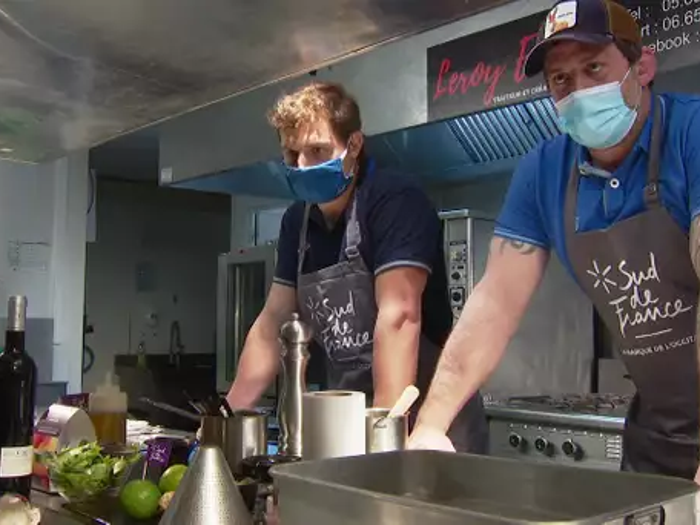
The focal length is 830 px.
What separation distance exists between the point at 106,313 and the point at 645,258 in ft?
18.8

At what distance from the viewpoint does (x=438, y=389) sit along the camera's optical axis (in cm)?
144

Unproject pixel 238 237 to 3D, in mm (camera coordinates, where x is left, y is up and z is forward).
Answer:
(665, 152, 5000)

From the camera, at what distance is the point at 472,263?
3260mm

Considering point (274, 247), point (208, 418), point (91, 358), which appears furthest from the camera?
point (91, 358)

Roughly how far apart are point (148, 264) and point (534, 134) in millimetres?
4584

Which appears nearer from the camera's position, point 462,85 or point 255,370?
point 255,370

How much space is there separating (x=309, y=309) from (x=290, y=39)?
653 mm

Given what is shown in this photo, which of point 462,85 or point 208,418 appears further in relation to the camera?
point 462,85

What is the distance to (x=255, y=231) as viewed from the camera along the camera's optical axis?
4.89m

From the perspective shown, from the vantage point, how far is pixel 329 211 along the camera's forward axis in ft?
6.30

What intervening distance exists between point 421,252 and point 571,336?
1715 mm

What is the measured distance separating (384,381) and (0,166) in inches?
160

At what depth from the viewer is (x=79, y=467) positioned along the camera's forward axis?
1215 mm

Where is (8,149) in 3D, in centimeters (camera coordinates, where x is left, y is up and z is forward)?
(104, 34, 257)

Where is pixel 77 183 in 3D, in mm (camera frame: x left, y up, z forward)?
(1691, 491, 5230)

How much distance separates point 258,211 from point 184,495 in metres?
4.05

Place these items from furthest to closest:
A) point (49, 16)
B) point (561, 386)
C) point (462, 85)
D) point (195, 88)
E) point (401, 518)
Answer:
point (561, 386), point (462, 85), point (195, 88), point (49, 16), point (401, 518)

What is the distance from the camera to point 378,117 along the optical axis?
115 inches

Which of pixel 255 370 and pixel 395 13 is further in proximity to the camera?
pixel 255 370

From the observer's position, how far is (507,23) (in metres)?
2.51

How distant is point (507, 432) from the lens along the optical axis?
278 cm

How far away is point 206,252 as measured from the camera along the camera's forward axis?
23.5ft
